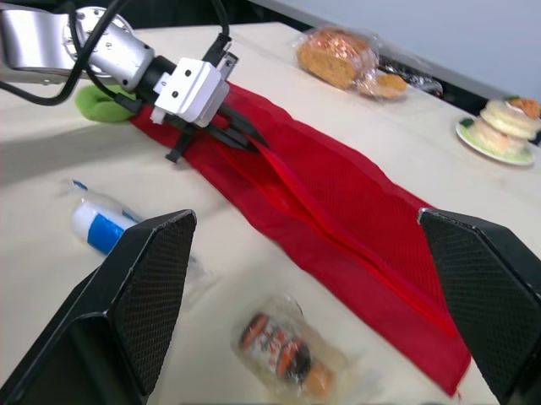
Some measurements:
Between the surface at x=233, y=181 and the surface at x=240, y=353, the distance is 174 mm.
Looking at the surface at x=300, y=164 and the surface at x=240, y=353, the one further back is the surface at x=300, y=164.
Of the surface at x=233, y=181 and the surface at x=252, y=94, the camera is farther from the surface at x=252, y=94.
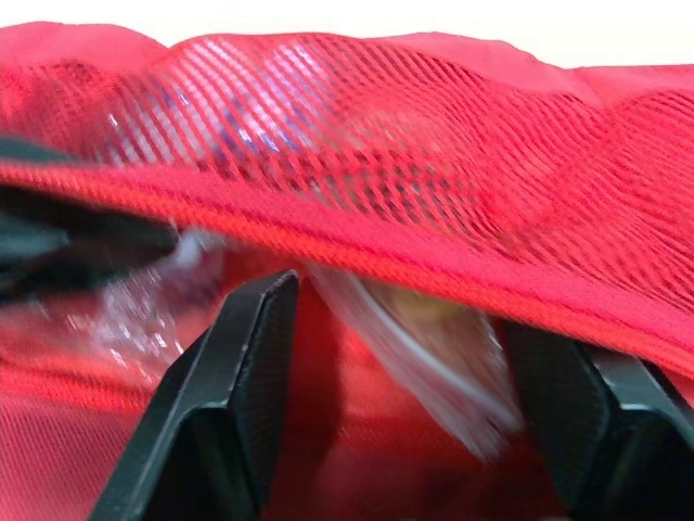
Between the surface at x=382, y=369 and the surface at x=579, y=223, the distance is 51 mm.
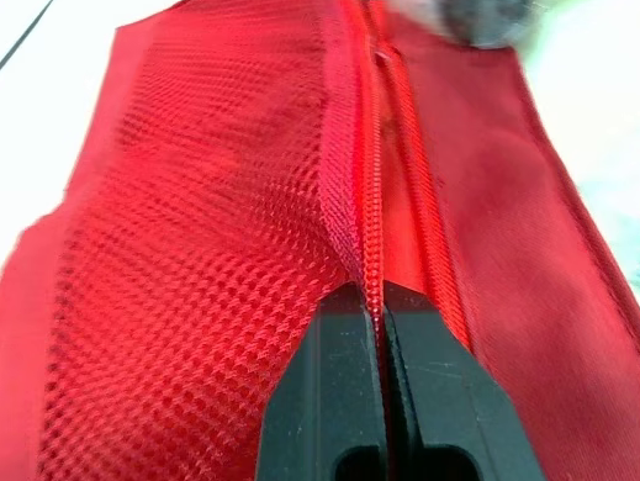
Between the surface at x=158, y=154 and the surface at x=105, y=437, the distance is 97 mm.
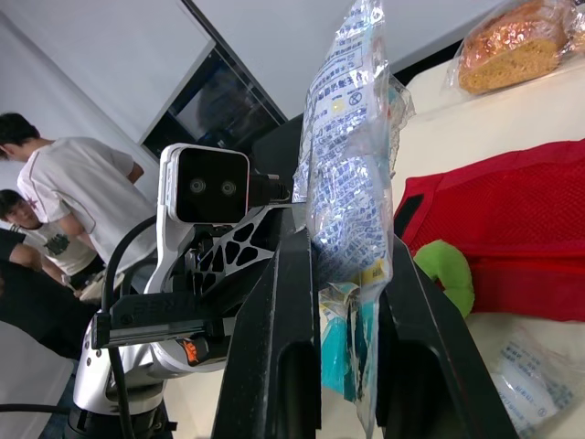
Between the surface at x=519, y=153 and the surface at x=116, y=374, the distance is 410 mm.
